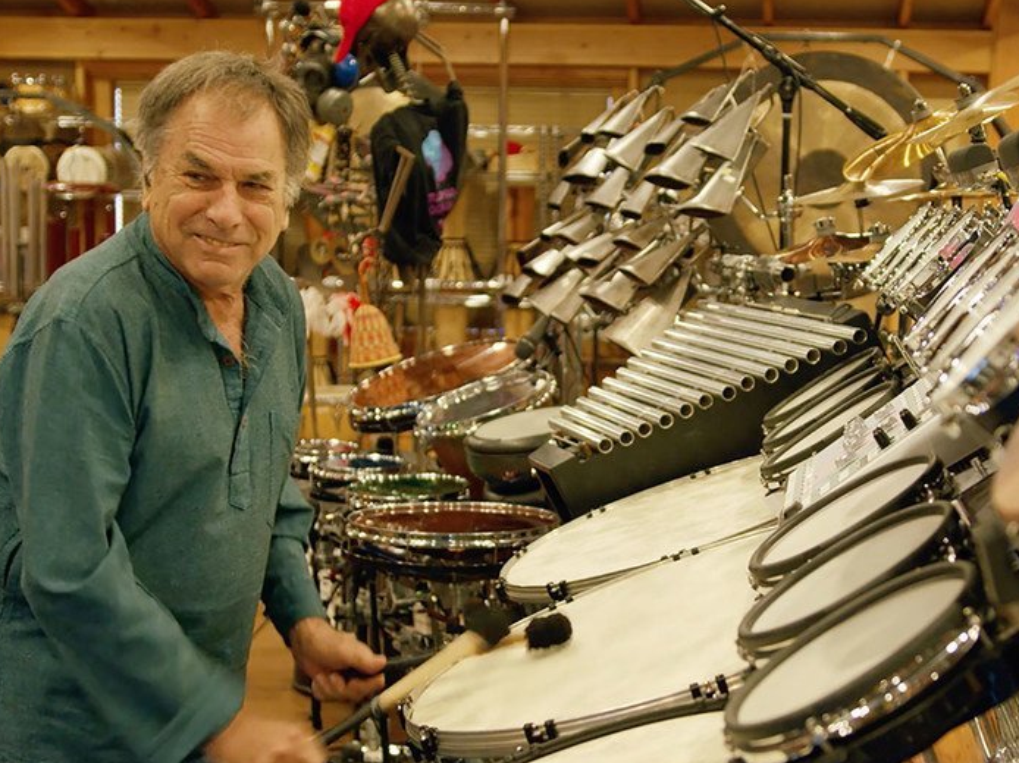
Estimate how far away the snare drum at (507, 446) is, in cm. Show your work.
Edges: (464, 439), (551, 439)
Actual span ~ 25.7 cm
Apparent span = 551 - 464 = 87 px
Focal length ~ 1500 px
Depth = focal length * actual span / apparent span = 1500 * 25.7 / 87 = 443.1 cm
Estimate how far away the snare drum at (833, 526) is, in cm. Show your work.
Edges: (748, 571), (940, 461)
Actual span ~ 25.8 cm
Apparent span = sqrt((940 - 748)**2 + (571 - 461)**2) = 221 px
Depth = focal length * actual span / apparent span = 1500 * 25.8 / 221 = 175.1 cm
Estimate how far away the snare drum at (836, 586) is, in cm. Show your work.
Edges: (736, 635), (961, 514)
Actual span ~ 24.7 cm
Apparent span = sqrt((961 - 736)**2 + (635 - 514)**2) = 255 px
Depth = focal length * actual span / apparent span = 1500 * 24.7 / 255 = 145.3 cm
